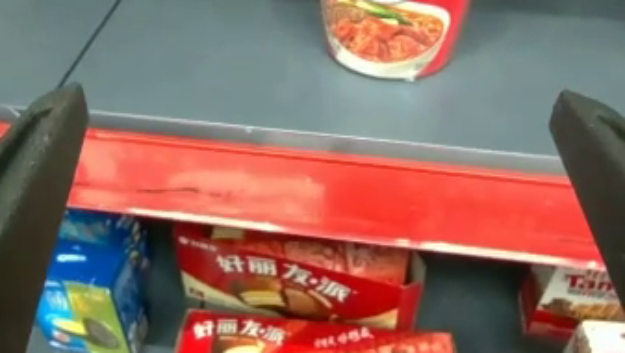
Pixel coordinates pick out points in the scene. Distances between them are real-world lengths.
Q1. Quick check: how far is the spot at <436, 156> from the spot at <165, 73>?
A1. The Euclidean distance from the spot at <436, 156> to the spot at <165, 73> measures 14.6 cm.

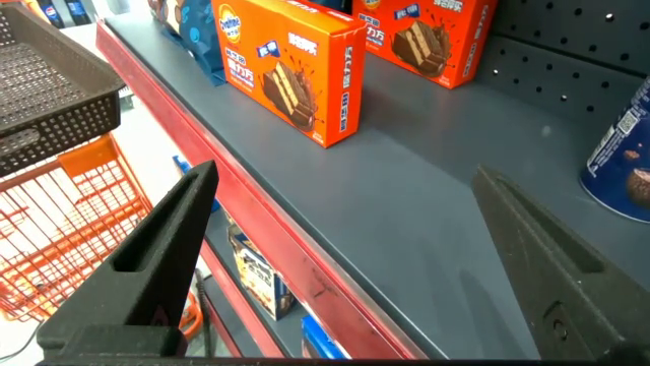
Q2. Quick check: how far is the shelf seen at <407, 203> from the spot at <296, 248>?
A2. The Euclidean distance from the shelf seen at <407, 203> to the spot at <296, 248> measures 9.6 cm.

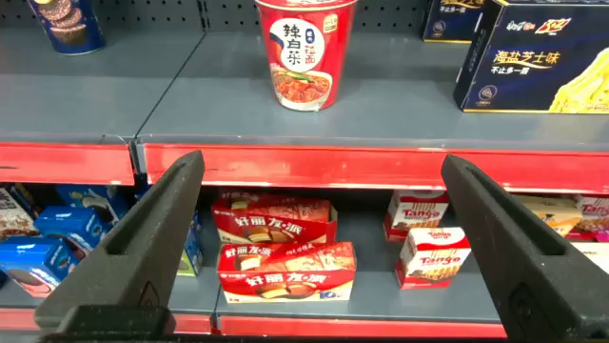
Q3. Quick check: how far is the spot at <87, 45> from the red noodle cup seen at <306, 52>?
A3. The Euclidean distance from the spot at <87, 45> to the red noodle cup seen at <306, 52> measures 34.0 cm.

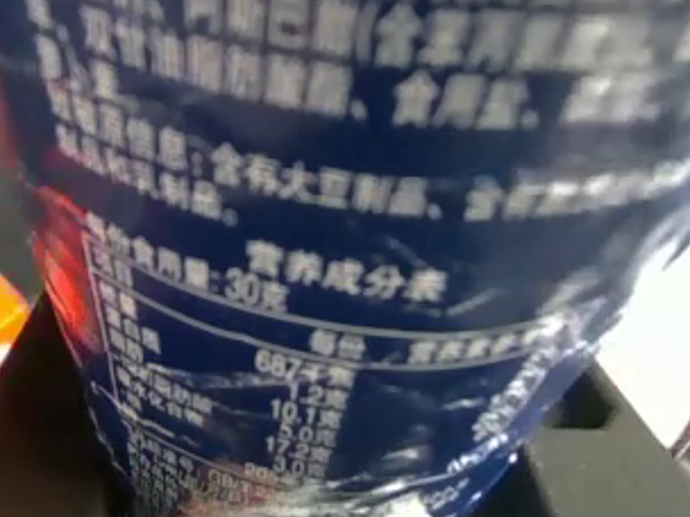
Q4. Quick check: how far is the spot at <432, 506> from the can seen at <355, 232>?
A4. The Euclidean distance from the spot at <432, 506> to the can seen at <355, 232> measures 4.3 cm.

